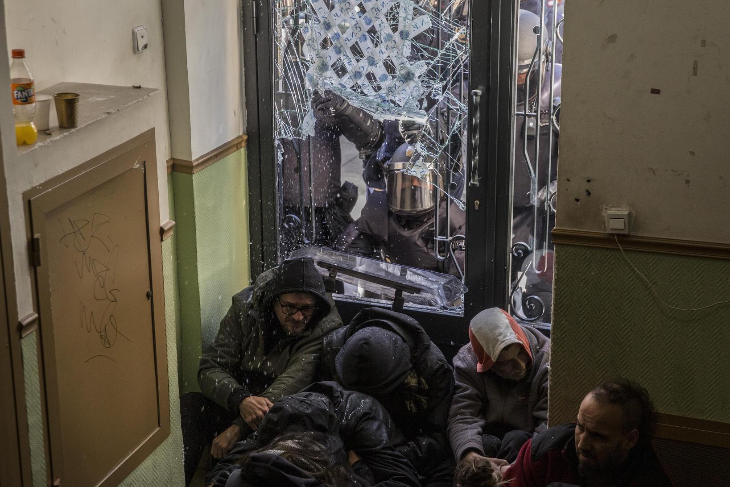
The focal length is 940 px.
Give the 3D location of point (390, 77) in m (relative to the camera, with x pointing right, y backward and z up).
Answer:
(0.11, -3.82, 0.67)

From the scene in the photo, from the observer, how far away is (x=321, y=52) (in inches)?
153

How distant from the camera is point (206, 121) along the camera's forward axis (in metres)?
3.83

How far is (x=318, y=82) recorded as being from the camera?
12.9 feet

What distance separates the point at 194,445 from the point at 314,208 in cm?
113

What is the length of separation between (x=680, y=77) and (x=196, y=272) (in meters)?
2.10

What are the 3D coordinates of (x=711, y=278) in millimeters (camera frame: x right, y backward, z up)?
(1047, -2805, -105)

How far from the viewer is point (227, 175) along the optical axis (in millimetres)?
4025

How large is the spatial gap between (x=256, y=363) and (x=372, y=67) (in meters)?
1.29

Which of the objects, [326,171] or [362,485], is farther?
[326,171]

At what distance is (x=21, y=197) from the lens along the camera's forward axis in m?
2.28

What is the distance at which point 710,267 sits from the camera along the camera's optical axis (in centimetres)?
280

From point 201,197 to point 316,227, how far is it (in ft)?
1.86

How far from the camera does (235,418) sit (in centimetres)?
374

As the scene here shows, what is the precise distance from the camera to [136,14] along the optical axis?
347 centimetres

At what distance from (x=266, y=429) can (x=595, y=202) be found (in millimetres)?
1298

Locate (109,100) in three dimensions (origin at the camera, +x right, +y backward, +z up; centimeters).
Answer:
(-73, -271, 41)

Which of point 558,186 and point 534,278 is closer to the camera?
point 558,186

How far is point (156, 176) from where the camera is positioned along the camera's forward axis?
2872mm

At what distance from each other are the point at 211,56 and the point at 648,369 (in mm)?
2094

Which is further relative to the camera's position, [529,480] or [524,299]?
[524,299]
